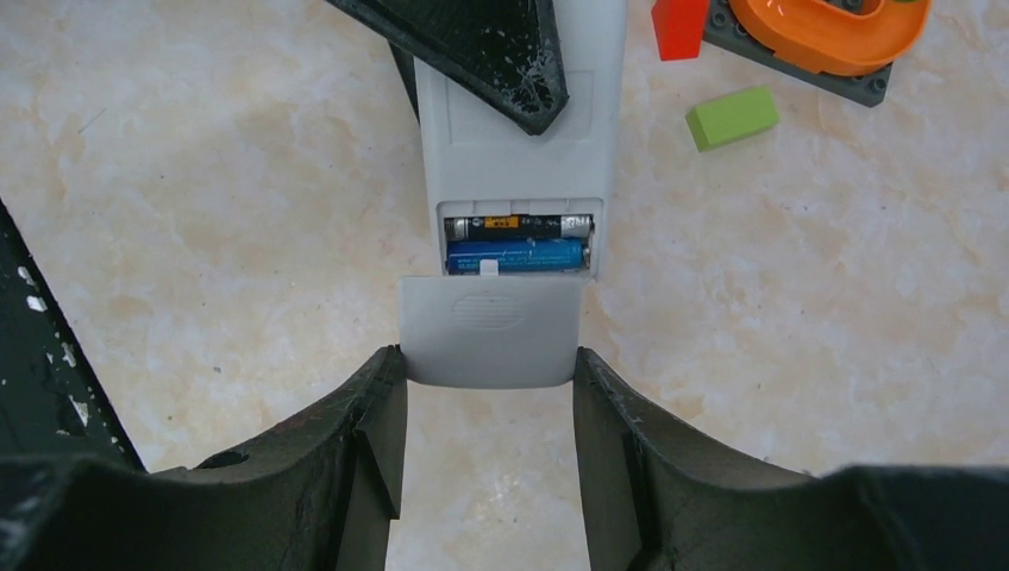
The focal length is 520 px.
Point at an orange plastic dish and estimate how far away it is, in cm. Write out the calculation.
Location: (839, 42)
Endpoints: (754, 38), (917, 38)
Size in pixels = 917 - 754 = 163 px
Physical size ≈ 10.0 cm
Distance from the camera = focal length × physical size / size in pixels = 520 × 10.0 / 163 = 31.9 cm
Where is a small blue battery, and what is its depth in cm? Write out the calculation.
Location: (520, 255)
Endpoints: (447, 258), (583, 254)
Size in pixels = √((583 - 447)² + (258 - 254)²) = 136 px
Physical size ≈ 4.1 cm
Distance from the camera = focal length × physical size / size in pixels = 520 × 4.1 / 136 = 15.7 cm
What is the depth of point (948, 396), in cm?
32.3
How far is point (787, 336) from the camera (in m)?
0.315
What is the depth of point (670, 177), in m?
0.317
